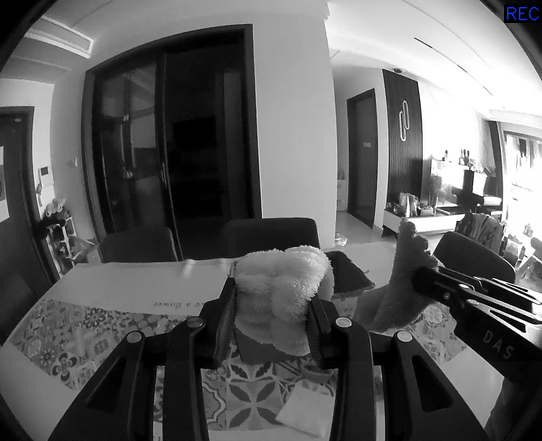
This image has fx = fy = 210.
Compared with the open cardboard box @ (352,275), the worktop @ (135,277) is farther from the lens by 0.8ft.
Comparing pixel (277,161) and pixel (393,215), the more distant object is pixel (393,215).
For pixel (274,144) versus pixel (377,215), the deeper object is pixel (377,215).
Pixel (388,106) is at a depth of 6.6ft.
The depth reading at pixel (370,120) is 8.5ft.
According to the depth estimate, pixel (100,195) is 4.7ft from the camera.
